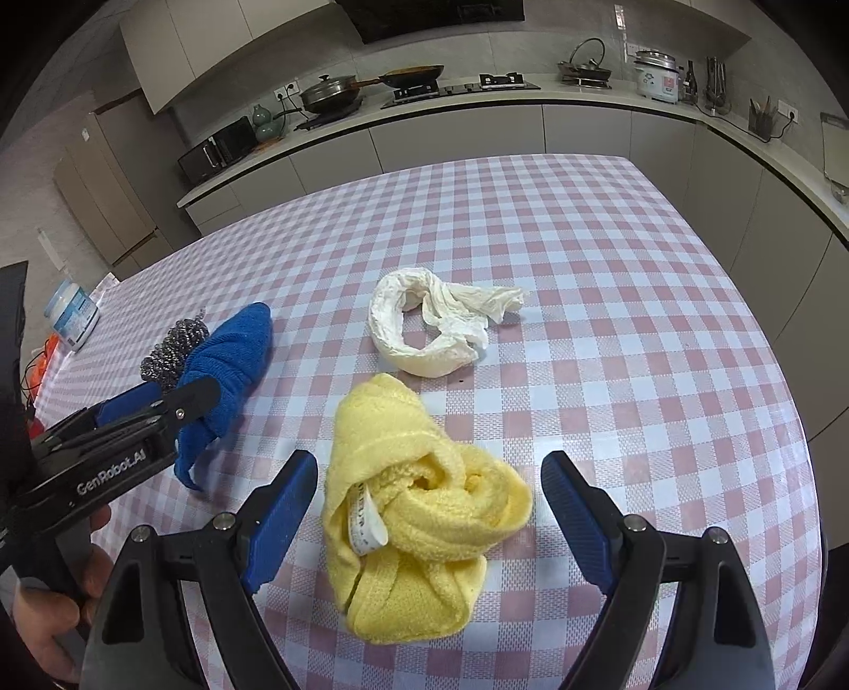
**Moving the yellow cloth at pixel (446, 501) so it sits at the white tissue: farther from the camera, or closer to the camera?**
Farther.

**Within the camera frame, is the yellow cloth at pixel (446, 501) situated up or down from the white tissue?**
Down.

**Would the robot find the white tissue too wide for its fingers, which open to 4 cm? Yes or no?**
Yes.

